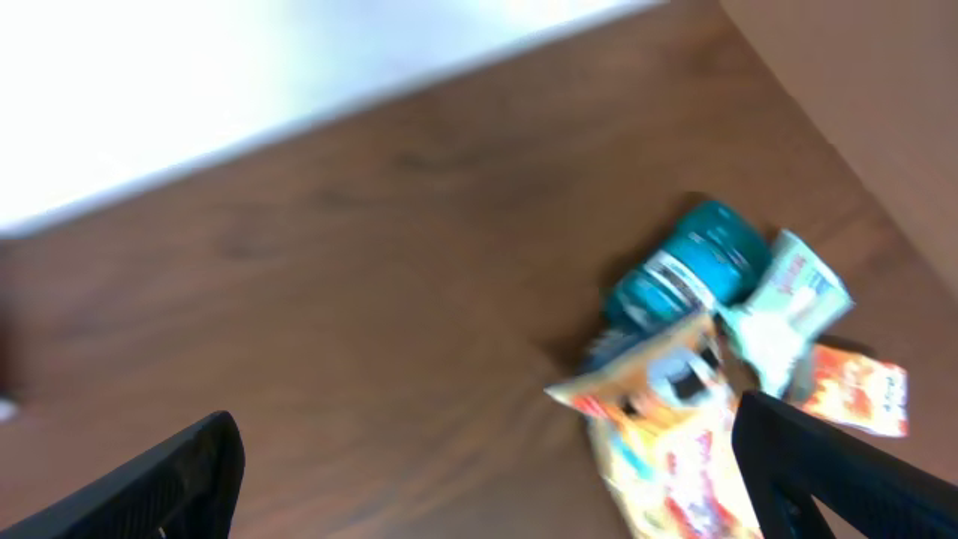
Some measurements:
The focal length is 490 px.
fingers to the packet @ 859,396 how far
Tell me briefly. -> 16.2 inches.
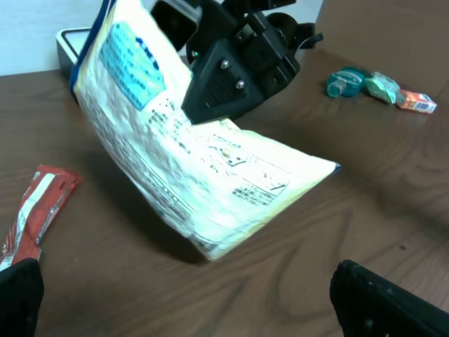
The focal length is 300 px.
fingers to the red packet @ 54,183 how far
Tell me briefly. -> 11.9 inches.
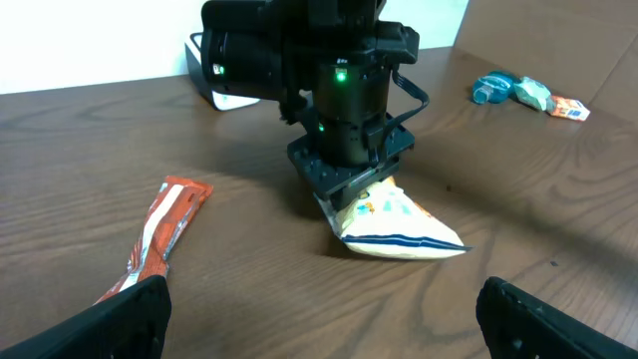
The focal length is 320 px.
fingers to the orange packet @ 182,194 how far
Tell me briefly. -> 11.9 inches.
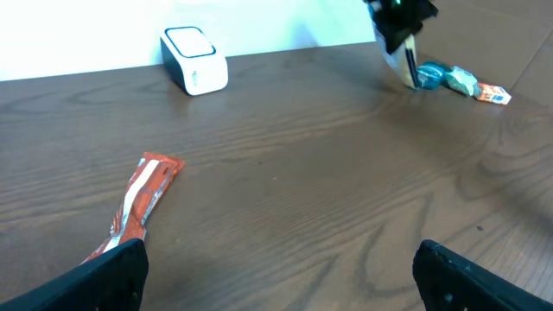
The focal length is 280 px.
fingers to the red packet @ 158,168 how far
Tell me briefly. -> 11.9 inches.
